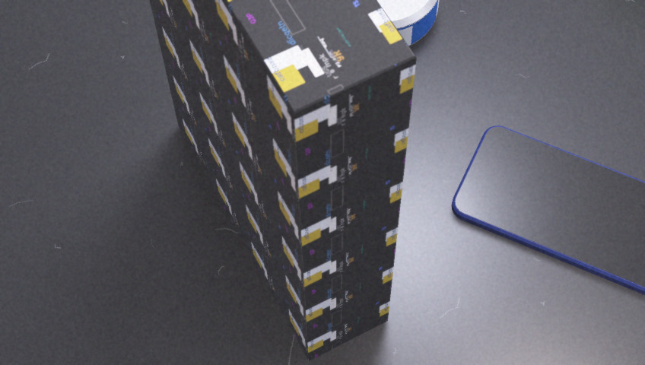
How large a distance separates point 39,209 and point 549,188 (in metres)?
0.342

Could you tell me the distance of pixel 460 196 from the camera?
77.5cm

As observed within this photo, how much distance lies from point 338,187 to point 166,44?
202mm

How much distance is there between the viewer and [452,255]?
763mm

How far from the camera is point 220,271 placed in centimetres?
76.0

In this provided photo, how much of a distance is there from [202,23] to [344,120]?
0.359 ft

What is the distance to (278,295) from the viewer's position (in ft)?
2.388

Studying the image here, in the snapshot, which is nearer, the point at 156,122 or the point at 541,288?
the point at 541,288

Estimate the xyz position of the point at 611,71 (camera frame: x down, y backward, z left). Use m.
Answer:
(-0.079, -0.830, -0.206)

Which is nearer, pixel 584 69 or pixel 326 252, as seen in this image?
pixel 326 252

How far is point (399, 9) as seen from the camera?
0.814 m

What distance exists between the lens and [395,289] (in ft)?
2.469

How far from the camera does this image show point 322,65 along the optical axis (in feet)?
1.569

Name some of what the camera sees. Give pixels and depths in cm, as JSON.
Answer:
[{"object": "box", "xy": [300, 145], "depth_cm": 49.3}]

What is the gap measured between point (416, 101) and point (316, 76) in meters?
0.351

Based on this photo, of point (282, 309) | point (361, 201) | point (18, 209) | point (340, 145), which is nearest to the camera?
point (340, 145)

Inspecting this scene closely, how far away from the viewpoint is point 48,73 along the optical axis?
0.834 metres

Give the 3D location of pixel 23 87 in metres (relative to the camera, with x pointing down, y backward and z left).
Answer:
(-0.068, -0.829, 0.213)
